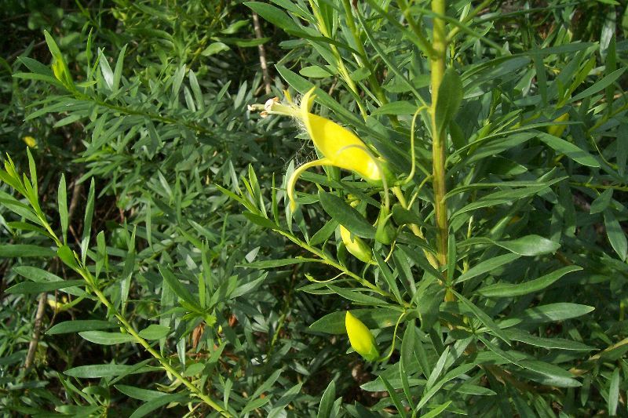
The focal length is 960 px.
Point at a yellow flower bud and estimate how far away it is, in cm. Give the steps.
Position in the image: (361, 338)
Opposite edges: (347, 310), (374, 360)
Apparent size = √((374 - 347)² + (360 - 310)²) = 57 px
Actual size ≈ 1.7 cm
Depth = focal length · actual size / apparent size = 960 · 1.7 / 57 = 28.6 cm
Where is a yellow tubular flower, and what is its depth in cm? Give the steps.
Position in the image: (331, 145)
Opposite edges: (270, 103), (380, 181)
Apparent size = √((380 - 270)² + (181 - 103)²) = 135 px
Actual size ≈ 3.8 cm
Depth = focal length · actual size / apparent size = 960 · 3.8 / 135 = 27.0 cm
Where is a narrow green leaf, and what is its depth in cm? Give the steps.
Position in the image: (526, 285)
Opposite edges: (478, 292), (582, 268)
Apparent size = √((582 - 478)² + (292 - 268)²) = 107 px
Actual size ≈ 3.2 cm
Depth = focal length · actual size / apparent size = 960 · 3.2 / 107 = 28.7 cm
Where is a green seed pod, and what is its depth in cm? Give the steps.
Position in the image: (385, 228)
Opposite edges: (382, 207), (386, 245)
Apparent size = √((386 - 382)² + (245 - 207)²) = 38 px
Actual size ≈ 1.1 cm
Depth = focal length · actual size / apparent size = 960 · 1.1 / 38 = 27.8 cm
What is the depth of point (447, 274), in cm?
29.0
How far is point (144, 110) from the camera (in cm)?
40.8
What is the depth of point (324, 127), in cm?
27.2
